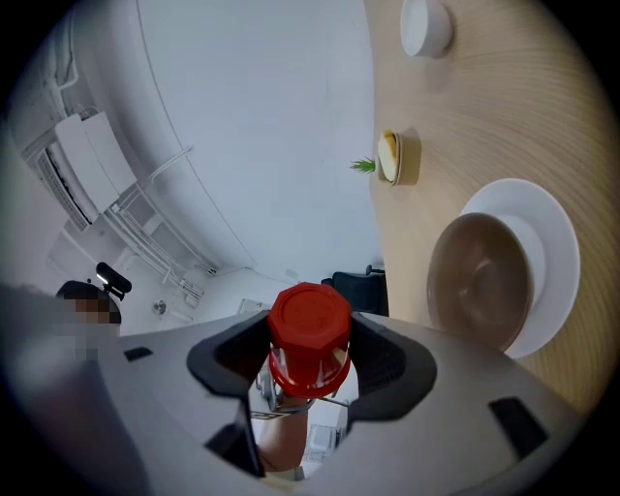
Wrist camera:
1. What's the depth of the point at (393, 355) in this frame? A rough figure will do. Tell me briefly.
Maybe 0.06 m.
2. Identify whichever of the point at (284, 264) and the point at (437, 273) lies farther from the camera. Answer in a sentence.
The farther one is the point at (284, 264).
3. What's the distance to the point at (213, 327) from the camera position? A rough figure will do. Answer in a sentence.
The camera is 0.07 m from the point at (213, 327).
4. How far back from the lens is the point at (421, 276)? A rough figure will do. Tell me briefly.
About 0.23 m.
